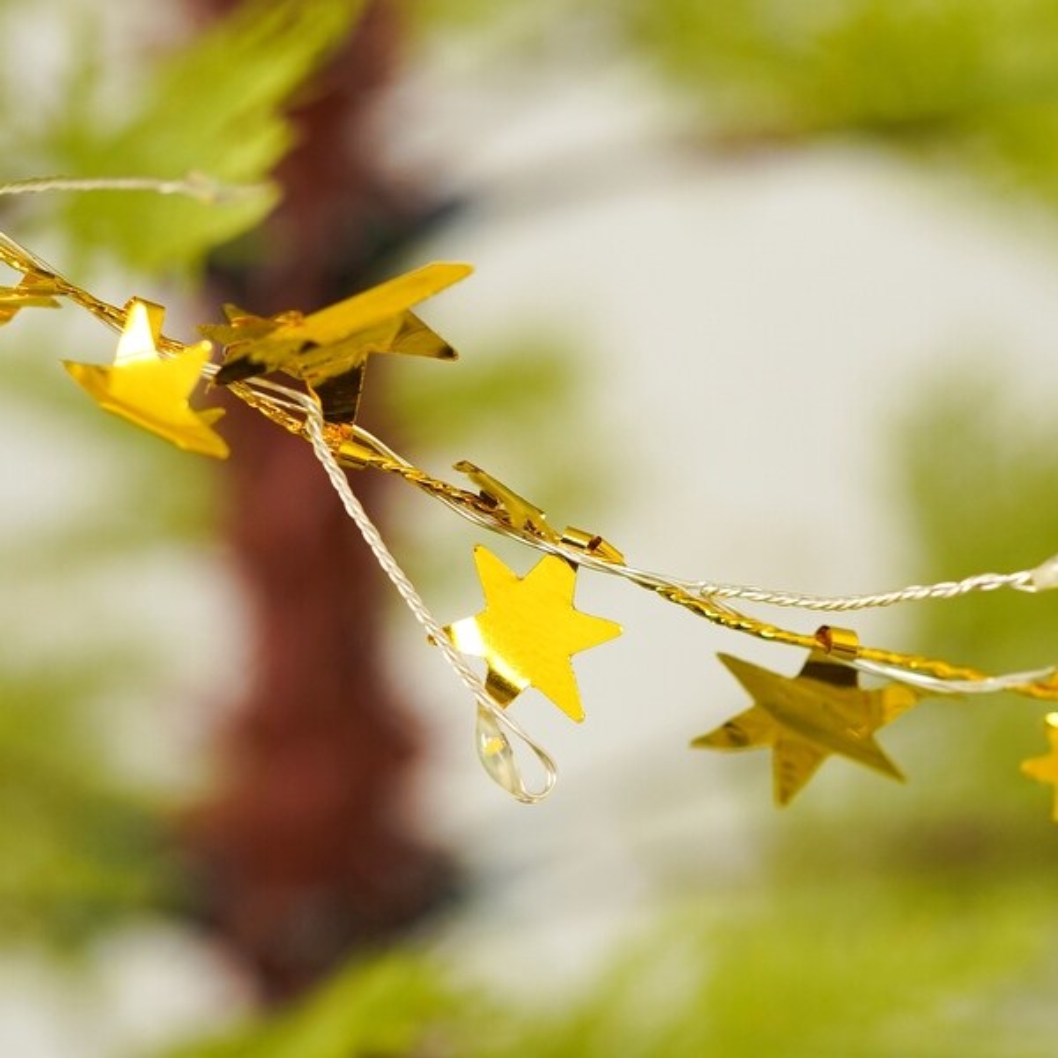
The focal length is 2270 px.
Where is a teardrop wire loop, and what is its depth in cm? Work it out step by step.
Location: (425, 614)
Edges: (284, 388), (542, 797)
Size in pixels = √((542 - 284)² + (797 - 388)²) = 484 px
Physical size ≈ 4.7 cm
Depth = focal length · physical size / size in pixels = 2270 · 4.7 / 484 = 22.0 cm
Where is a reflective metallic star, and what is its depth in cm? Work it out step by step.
Location: (337, 339)
Edges: (217, 374), (468, 272)
Size in pixels = √((468 - 217)² + (374 - 272)²) = 271 px
Physical size ≈ 2.5 cm
Depth = focal length · physical size / size in pixels = 2270 · 2.5 / 271 = 20.9 cm
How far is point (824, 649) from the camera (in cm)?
22.0
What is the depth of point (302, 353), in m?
0.212
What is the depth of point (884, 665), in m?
0.220
